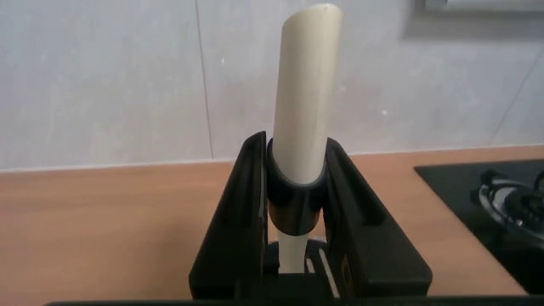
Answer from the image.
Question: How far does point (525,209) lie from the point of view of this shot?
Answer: about 0.631 m

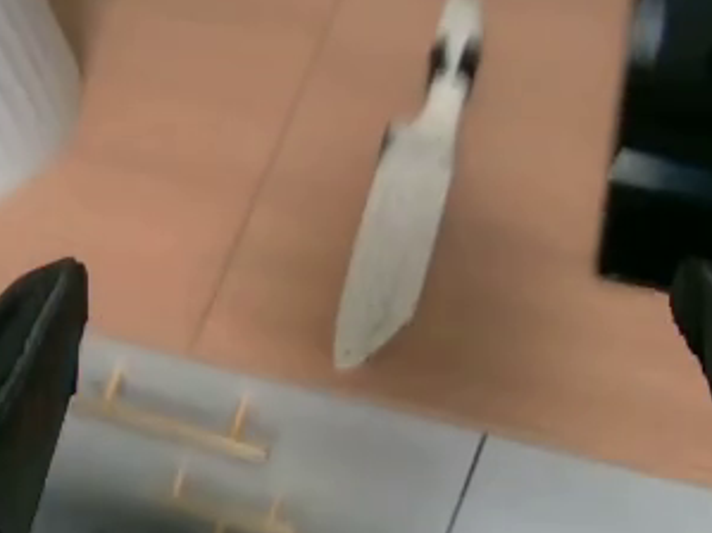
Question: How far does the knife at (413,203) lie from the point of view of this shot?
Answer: about 0.432 m

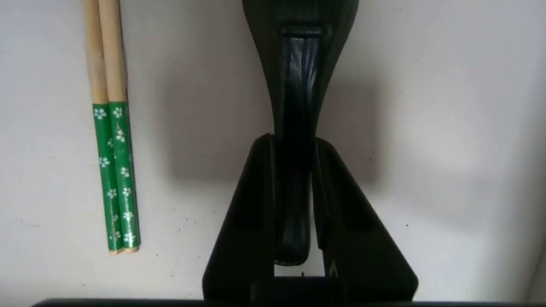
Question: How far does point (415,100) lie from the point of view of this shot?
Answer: about 0.137 m

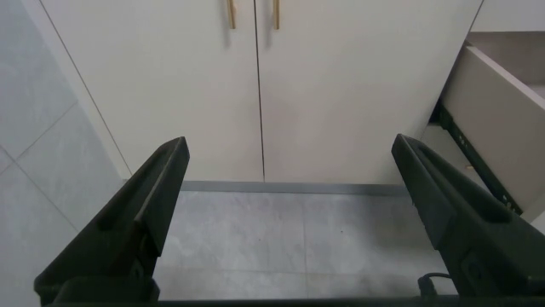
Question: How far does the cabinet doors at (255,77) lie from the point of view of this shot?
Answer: about 0.617 m

